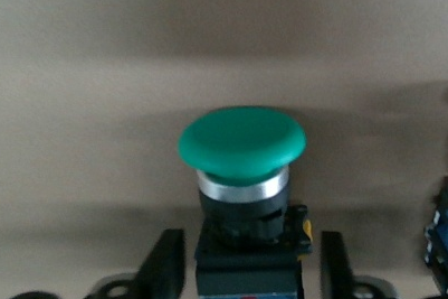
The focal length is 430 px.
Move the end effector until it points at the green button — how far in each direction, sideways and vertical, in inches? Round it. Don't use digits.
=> zero inches left, two inches up
